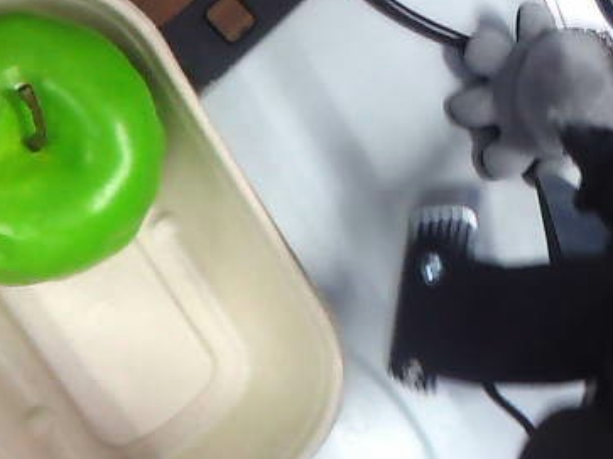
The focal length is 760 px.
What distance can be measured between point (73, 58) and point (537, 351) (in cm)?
16.5

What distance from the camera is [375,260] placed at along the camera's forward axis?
1.117 ft

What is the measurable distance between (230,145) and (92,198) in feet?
0.324

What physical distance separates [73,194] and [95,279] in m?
0.072

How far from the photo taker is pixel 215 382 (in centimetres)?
30.3

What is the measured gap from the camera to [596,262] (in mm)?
230

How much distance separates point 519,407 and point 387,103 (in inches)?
6.32

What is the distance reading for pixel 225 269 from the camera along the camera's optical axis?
0.297 metres

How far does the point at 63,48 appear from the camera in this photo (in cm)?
22.2

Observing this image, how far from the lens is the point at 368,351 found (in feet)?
1.102

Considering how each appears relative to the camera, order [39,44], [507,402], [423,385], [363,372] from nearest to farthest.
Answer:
1. [39,44]
2. [423,385]
3. [363,372]
4. [507,402]

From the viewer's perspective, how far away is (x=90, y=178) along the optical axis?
22.6 cm

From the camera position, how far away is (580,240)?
0.951 ft

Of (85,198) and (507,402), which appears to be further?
(507,402)

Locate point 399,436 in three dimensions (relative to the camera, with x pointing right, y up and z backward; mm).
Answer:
(41, -92, -339)

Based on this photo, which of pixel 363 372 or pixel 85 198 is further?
pixel 363 372

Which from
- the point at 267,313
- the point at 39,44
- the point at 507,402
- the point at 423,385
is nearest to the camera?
the point at 39,44

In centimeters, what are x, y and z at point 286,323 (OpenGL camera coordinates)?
(-0.7, -3.5, -28.6)

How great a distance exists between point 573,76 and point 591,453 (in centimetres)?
20.6

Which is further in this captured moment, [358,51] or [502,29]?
[502,29]

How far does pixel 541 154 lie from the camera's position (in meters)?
0.353

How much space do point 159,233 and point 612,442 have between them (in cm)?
19.2

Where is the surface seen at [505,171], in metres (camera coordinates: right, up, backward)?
(0.096, 0.028, -0.363)
